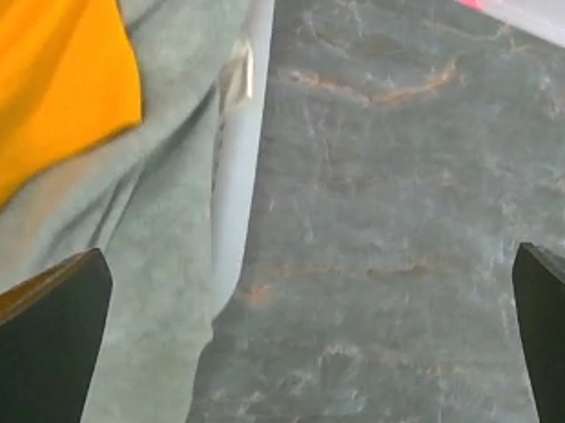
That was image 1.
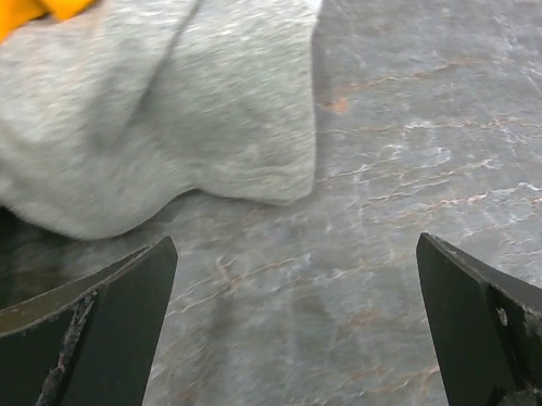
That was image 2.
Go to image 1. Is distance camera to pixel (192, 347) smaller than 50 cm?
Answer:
Yes
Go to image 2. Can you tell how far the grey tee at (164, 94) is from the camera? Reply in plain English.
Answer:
17.1 cm, roughly.
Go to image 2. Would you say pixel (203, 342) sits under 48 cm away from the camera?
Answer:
Yes
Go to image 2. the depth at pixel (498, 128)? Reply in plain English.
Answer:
About 27.8 cm.
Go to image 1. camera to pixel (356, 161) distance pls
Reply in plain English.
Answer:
That's 44.1 cm.
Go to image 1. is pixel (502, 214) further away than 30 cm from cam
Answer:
Yes
